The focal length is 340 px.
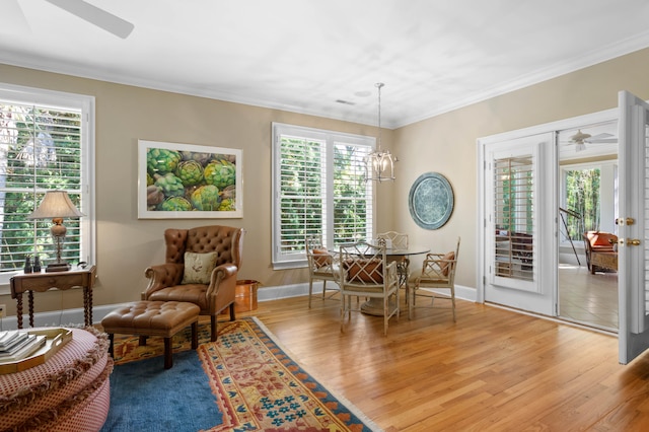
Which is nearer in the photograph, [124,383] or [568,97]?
[124,383]

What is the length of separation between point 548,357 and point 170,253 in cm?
396

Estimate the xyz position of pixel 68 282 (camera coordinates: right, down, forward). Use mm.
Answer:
(-2501, 649, 3350)

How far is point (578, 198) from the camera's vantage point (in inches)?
337

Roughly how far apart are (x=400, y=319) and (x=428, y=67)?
296cm

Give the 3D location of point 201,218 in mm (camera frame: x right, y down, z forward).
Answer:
(-1645, 34, 4578)

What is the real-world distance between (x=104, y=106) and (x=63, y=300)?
2268 mm

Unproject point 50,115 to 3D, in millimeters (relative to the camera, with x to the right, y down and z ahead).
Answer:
(-3026, -1113, 3783)

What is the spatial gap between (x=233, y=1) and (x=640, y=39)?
3.80 metres

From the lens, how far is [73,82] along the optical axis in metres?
3.91

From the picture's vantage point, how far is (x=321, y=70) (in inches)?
160

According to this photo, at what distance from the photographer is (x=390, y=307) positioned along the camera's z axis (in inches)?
169

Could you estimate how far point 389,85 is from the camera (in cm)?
452

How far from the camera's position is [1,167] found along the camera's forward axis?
3.57m

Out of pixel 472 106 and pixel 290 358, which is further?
pixel 472 106

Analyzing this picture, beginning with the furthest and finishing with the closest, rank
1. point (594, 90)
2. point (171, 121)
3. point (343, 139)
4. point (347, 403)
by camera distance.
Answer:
point (343, 139), point (171, 121), point (594, 90), point (347, 403)

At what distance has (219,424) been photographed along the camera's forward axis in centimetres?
203

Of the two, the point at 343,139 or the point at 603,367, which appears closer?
the point at 603,367

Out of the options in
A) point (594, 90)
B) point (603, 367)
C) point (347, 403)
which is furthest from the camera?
point (594, 90)

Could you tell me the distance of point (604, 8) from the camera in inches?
112

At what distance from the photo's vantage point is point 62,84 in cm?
385

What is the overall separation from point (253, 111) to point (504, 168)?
3.56 m

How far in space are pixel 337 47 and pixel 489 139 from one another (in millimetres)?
2516
